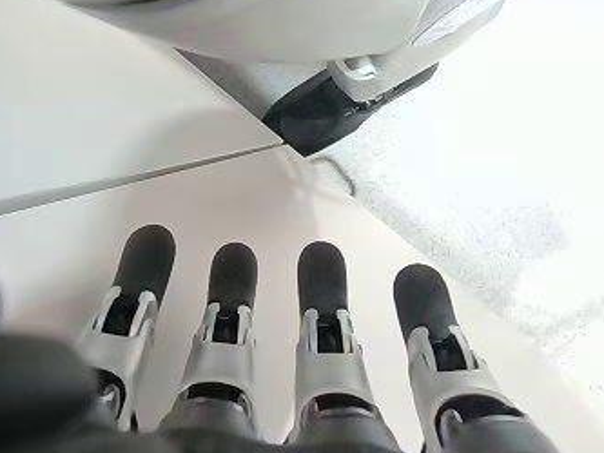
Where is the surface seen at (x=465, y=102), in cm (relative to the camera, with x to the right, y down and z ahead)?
(14.8, -11.2, 52.8)

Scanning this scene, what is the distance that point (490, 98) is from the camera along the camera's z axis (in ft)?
1.725

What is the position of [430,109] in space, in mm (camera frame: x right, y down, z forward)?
(118, -107, 532)

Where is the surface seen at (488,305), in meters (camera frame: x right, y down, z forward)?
(0.181, 0.079, 0.548)

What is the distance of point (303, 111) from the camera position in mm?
495

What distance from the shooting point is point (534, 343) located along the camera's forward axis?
0.547 metres

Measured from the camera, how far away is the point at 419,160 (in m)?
0.538

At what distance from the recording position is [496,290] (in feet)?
1.798

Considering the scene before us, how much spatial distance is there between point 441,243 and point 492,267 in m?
0.053

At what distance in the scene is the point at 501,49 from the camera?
0.520m

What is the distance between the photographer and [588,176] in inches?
20.72

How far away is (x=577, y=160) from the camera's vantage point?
52.6cm

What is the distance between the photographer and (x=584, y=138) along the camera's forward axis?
0.523m

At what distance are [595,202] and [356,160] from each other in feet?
0.713
